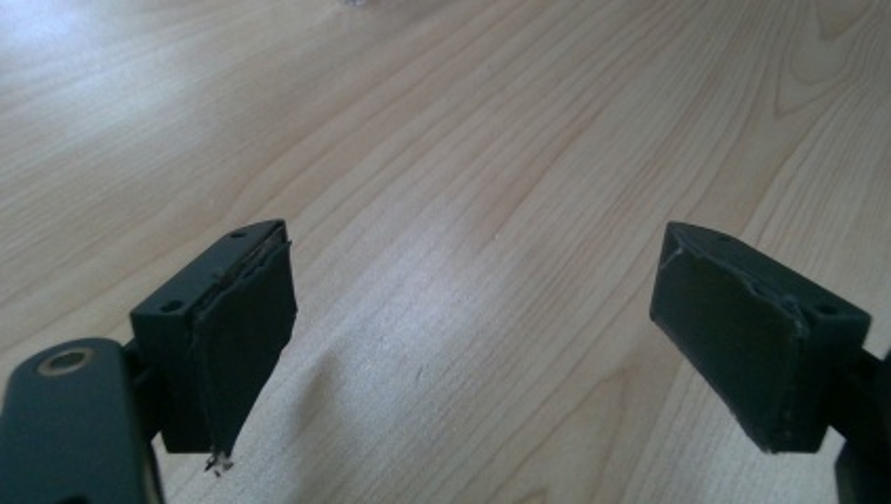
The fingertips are 29 mm off the table.
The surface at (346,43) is 0 mm above the table.
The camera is 125 mm above the table.
